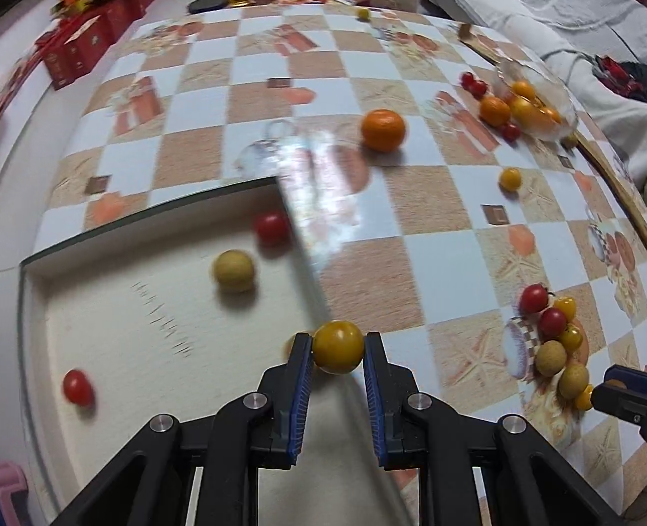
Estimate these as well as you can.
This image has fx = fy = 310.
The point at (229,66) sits 11.6in from the camera.
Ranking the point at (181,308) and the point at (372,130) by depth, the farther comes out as the point at (372,130).
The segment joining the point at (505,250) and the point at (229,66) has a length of 13.6in.
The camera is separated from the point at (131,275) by 7.3in.
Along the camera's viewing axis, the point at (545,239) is 9.0in out.
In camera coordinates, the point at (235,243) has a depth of 8.0in.
